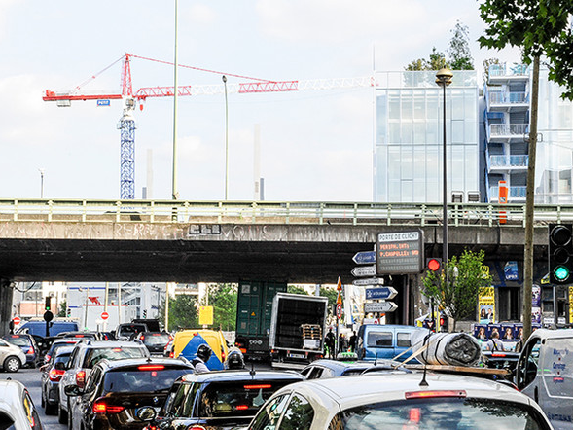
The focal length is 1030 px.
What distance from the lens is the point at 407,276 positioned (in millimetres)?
42976

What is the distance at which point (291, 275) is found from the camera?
198 ft

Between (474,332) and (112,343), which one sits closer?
(112,343)

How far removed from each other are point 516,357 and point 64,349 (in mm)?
10591

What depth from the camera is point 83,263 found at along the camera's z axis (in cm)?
5157

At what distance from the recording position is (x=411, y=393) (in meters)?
5.29

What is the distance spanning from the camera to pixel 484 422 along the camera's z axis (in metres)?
5.28

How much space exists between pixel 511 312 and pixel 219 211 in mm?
13740

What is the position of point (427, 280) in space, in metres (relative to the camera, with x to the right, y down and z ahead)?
(5.05, 2.35, 36.79)

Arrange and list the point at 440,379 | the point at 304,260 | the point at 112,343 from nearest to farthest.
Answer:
the point at 440,379, the point at 112,343, the point at 304,260

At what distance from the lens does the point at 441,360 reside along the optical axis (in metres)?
12.5

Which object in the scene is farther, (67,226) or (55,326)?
(55,326)

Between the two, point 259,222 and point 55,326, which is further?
point 55,326

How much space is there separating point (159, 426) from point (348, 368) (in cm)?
360

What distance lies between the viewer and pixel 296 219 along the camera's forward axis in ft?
140

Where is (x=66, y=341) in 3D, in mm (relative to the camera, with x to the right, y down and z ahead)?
(-7380, 4263, 34832)

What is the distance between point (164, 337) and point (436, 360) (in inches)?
1280

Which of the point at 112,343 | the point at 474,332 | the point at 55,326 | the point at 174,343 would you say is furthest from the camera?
the point at 55,326

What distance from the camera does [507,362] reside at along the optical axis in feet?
77.4

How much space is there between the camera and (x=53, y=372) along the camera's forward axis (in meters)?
23.0

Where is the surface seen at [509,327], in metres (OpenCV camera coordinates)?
(8.47, 4.27, 39.01)

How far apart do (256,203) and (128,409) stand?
30.0 m

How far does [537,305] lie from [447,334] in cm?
3414
